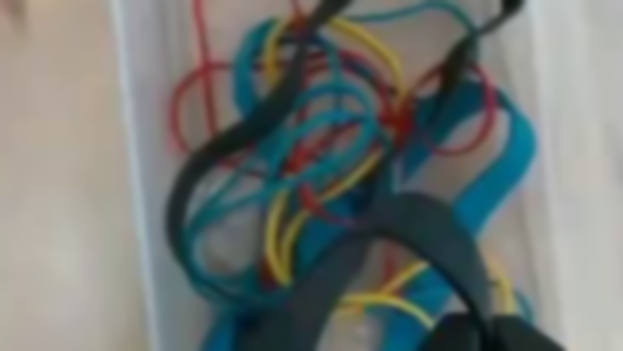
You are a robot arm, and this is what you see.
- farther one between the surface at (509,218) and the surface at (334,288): surface at (509,218)
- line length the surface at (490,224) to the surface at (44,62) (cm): 14
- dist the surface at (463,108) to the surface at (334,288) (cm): 7
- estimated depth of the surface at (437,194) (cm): 22
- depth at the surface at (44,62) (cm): 23
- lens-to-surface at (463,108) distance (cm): 21
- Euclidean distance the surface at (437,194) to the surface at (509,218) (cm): 3
